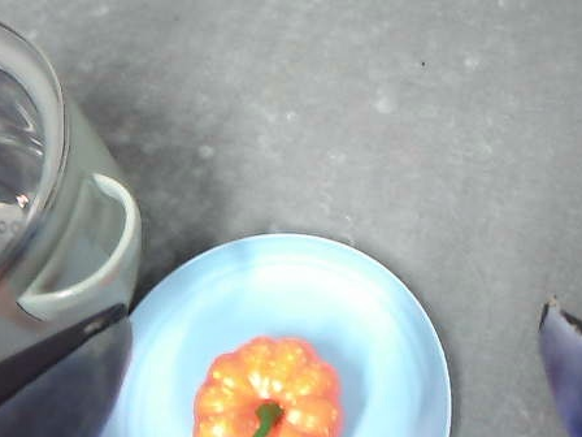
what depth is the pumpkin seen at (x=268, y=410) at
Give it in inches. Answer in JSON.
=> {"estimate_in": 11.6}
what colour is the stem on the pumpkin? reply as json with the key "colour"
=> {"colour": "green"}
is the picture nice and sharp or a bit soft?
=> it's a bit soft, with not much fine detail.
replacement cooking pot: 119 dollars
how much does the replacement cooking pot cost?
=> 119 dollars
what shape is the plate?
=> round
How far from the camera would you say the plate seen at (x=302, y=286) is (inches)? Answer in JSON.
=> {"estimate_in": 15.3}
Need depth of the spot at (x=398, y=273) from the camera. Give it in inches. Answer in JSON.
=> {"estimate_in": 15.4}
